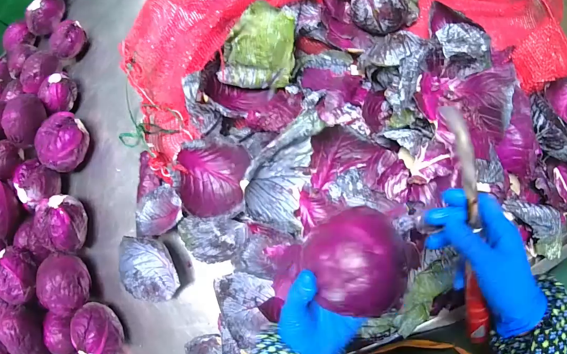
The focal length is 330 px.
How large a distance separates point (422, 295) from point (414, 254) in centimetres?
6.4

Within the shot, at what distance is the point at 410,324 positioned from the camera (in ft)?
1.189

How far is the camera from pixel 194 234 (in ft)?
1.626

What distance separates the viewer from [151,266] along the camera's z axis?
1.713ft

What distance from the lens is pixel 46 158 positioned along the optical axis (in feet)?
1.648

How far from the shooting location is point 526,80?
36.2cm

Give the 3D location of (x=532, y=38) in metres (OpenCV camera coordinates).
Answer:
(0.349, -0.210, 0.332)

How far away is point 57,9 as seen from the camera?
66.9 centimetres

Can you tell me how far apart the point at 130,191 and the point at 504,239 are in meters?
0.590

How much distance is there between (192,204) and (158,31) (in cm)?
27.9

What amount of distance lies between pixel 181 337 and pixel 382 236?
1.455ft

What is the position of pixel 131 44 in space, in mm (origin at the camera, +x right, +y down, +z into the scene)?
(-283, -242, 512)

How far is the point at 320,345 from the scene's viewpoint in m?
0.277

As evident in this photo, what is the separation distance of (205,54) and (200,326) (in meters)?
0.441

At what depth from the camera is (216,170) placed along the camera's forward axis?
0.499 m

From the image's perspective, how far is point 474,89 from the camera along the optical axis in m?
0.366

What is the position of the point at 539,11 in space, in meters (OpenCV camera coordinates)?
(0.486, -0.342, 0.426)

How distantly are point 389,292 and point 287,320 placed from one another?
96mm
